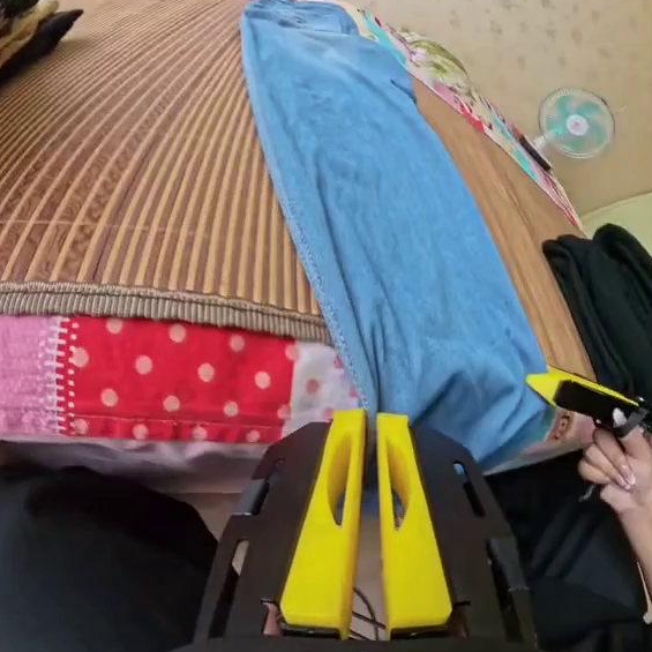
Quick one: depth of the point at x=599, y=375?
Measured from the camera, the point at x=599, y=375 is 404 millimeters away.
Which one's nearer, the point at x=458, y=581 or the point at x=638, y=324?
Of the point at x=638, y=324 and the point at x=458, y=581, the one nearer the lens is the point at x=458, y=581.
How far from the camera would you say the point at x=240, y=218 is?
The distance from the camera to the point at x=240, y=218 is 206 millimeters.
